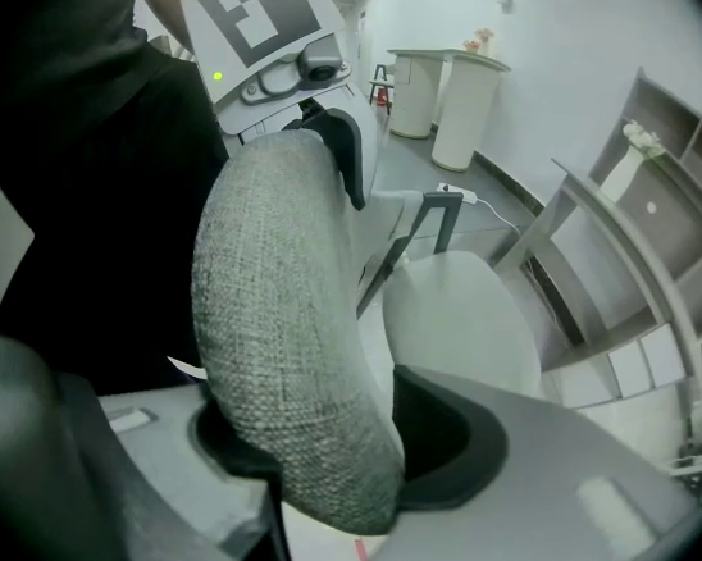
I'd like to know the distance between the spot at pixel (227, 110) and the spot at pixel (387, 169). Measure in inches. ~49.7 inches
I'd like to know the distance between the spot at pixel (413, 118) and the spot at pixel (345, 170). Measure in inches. ~73.8 inches
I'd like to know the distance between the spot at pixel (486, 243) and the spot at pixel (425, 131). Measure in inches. ~52.1 inches
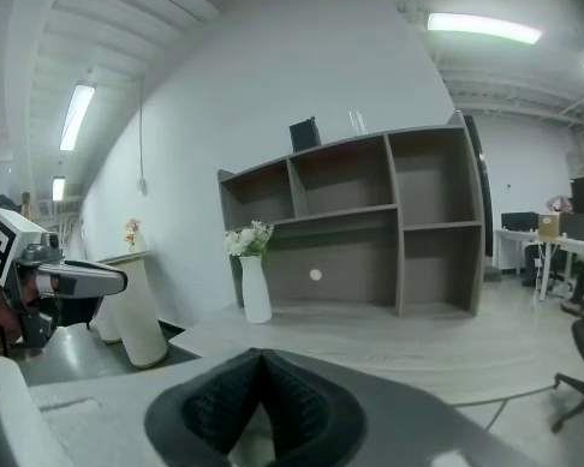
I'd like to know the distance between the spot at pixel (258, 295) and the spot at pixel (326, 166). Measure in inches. ~21.0 inches
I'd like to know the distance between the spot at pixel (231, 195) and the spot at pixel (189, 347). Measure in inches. ~24.3 inches
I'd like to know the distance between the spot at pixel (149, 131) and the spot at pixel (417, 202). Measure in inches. ~73.0 inches
